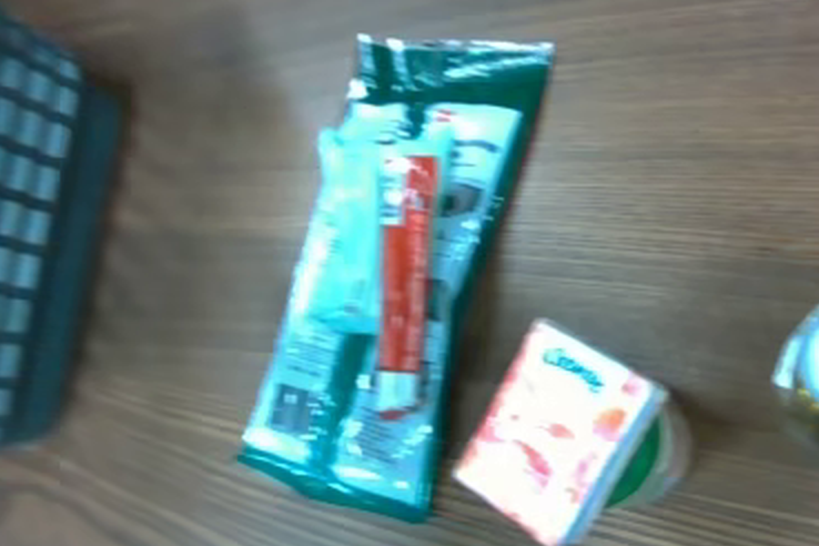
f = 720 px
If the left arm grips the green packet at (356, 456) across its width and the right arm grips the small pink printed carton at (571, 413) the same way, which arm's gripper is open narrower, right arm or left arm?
right arm
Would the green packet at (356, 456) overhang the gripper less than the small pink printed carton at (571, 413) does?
no
